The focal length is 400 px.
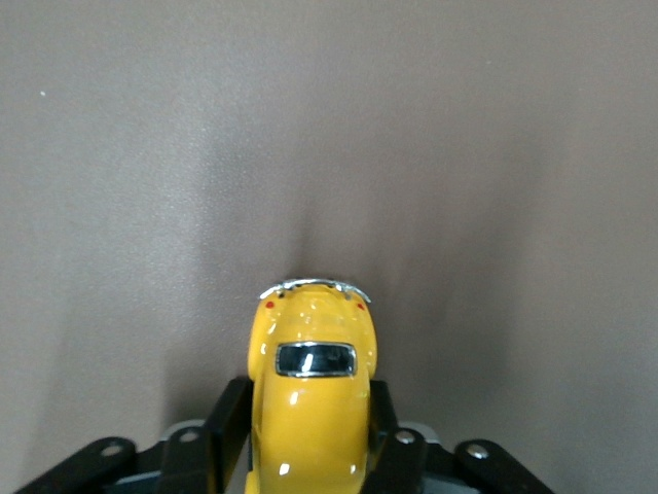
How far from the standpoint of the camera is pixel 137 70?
14.5 centimetres

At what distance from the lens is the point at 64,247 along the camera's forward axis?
0.15 meters

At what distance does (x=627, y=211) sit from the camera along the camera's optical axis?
170mm

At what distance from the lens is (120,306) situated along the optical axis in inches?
5.92

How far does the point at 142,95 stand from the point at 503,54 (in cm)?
14.1

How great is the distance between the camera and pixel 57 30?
0.14 m

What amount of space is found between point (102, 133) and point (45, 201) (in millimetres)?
32

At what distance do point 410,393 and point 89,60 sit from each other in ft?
0.58

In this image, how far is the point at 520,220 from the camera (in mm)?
165

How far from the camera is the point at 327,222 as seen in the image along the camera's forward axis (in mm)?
156

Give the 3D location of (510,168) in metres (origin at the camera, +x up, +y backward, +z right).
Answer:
(0.034, -0.163, 0.073)

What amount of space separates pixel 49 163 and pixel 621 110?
22.8 centimetres

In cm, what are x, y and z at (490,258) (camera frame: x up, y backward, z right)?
(-0.3, -16.5, 6.6)

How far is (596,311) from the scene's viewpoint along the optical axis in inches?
6.76

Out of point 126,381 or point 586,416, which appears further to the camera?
point 586,416

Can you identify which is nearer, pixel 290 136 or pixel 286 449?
pixel 286 449

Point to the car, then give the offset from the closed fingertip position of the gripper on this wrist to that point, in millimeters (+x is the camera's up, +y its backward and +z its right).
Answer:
(309, 396), offset (16, 39, 3)

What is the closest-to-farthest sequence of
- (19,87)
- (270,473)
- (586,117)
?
(270,473), (19,87), (586,117)
